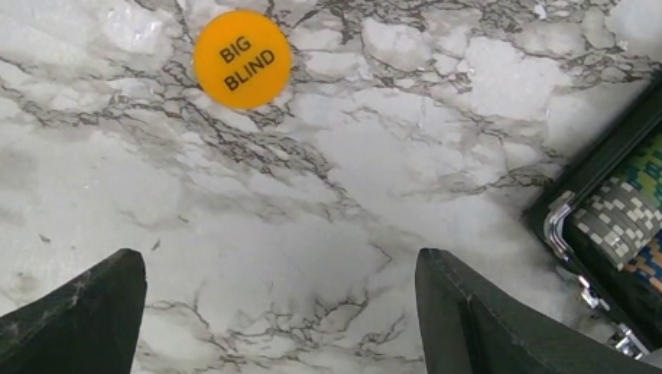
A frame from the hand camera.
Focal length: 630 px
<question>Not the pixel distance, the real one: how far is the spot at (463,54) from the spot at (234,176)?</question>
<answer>5.5 inches</answer>
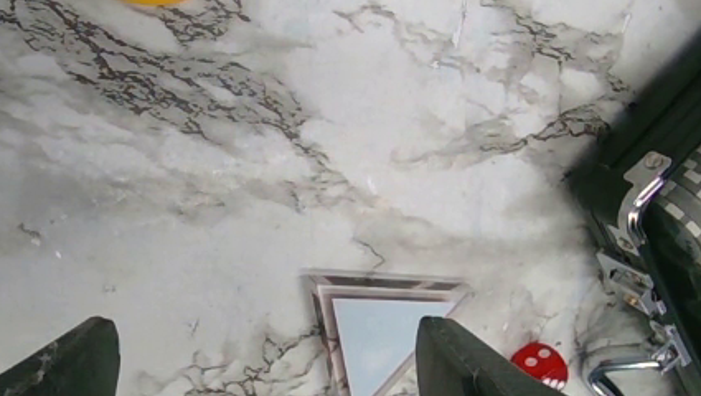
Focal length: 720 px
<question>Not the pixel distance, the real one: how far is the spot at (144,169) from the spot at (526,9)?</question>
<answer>5.2 inches</answer>
